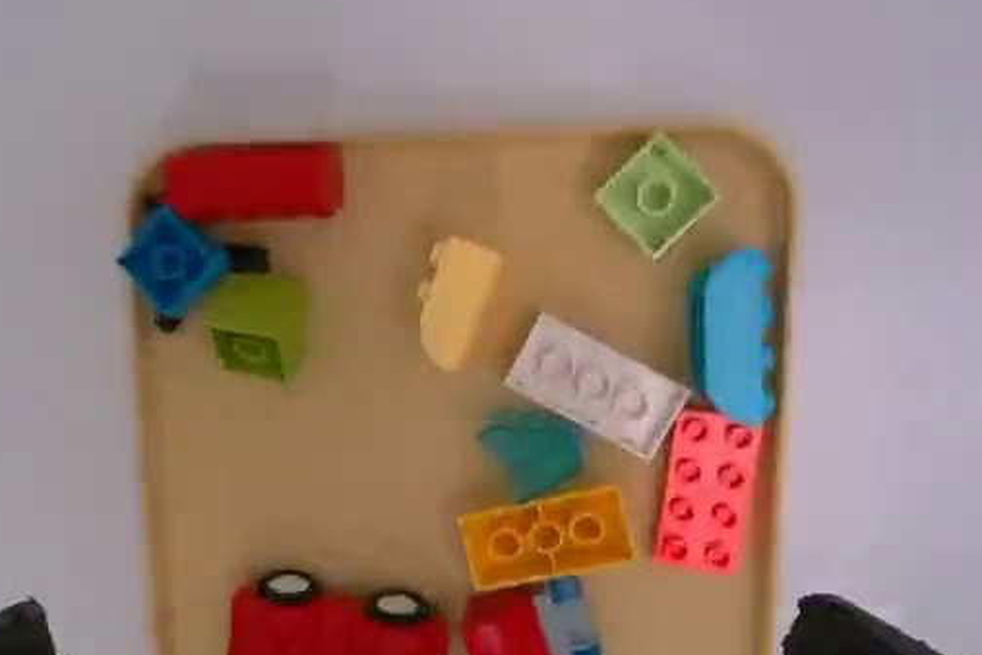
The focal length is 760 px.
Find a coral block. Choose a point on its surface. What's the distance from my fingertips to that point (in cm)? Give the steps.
Where the fingertips would meet: pixel (425, 640), depth ≈ 9.5 cm
Coral block: pixel (709, 489), depth ≈ 28.8 cm
Forward = object depth − fingertip depth = 28.8 − 9.5 = 19.3 cm
Right of the fingertips ≈ 11.0 cm
Down from the fingertips ≈ 1.3 cm
Straight-line distance = √(forward² + right² + down²) = √(19.3² + 11.0² + 1.3²) = 22.3 cm
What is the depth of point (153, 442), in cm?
33.6
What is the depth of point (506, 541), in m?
0.293
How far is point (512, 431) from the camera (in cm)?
28.5
